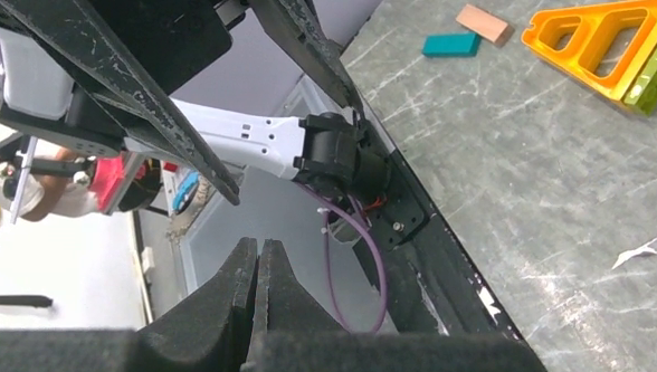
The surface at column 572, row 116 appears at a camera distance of 50.2 cm.
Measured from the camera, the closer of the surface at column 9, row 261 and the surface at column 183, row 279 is the surface at column 183, row 279.
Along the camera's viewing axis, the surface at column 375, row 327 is 59.2 cm out.
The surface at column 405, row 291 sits 58.5 cm from the camera.
